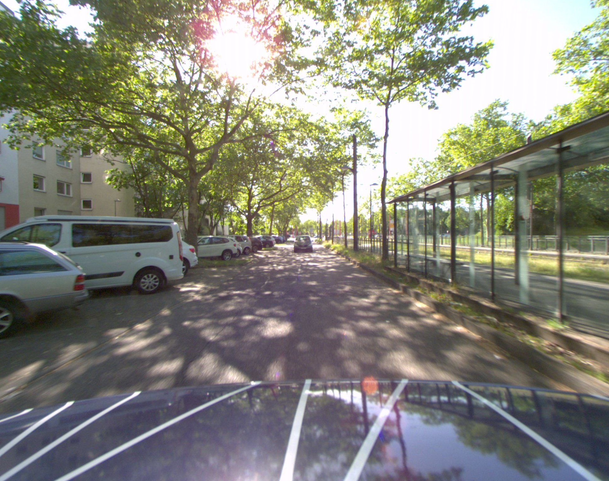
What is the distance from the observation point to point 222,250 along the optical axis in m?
16.9

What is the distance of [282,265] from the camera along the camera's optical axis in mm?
15825

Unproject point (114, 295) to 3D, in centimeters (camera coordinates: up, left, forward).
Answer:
(-155, 530, 806)

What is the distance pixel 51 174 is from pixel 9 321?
28.8 meters

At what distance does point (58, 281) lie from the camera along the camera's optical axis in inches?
190

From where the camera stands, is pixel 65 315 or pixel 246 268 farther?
pixel 246 268

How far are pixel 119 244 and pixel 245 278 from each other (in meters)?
5.09

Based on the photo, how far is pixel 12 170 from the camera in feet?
72.1

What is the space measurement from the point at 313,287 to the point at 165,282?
433cm

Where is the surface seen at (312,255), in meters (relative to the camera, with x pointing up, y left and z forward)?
(-1.22, -0.63, 22.79)

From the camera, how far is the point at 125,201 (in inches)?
1194

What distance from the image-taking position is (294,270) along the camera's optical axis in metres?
13.5

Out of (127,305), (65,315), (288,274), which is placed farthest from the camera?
(288,274)

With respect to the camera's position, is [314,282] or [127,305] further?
[314,282]

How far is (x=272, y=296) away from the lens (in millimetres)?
7905

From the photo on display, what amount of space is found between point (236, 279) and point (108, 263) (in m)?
4.80

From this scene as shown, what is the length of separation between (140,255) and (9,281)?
9.39 feet

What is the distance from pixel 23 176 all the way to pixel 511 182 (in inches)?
1253

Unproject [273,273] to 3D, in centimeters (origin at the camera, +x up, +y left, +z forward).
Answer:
(-146, 138, 1279)

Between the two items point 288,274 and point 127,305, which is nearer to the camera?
point 127,305

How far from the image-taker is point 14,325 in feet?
14.6

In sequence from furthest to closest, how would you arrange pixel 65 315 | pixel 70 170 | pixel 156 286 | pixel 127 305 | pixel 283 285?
pixel 70 170
pixel 283 285
pixel 156 286
pixel 127 305
pixel 65 315

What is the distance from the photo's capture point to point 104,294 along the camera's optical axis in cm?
714
